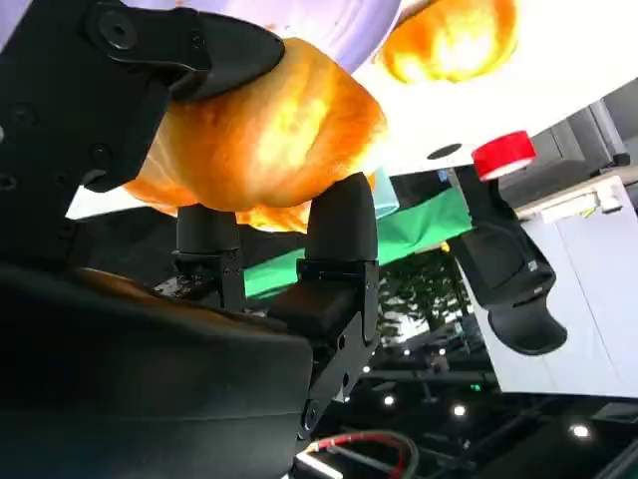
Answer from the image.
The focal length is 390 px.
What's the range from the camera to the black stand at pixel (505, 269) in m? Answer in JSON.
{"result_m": 1.29}
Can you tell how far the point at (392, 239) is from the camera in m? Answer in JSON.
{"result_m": 0.99}
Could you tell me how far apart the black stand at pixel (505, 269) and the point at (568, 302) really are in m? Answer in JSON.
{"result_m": 1.02}
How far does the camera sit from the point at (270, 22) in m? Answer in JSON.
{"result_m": 0.23}
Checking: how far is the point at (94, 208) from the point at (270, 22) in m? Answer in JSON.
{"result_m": 0.31}
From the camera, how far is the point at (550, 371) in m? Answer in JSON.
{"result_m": 2.20}
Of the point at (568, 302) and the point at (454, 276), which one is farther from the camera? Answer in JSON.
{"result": "point at (454, 276)"}
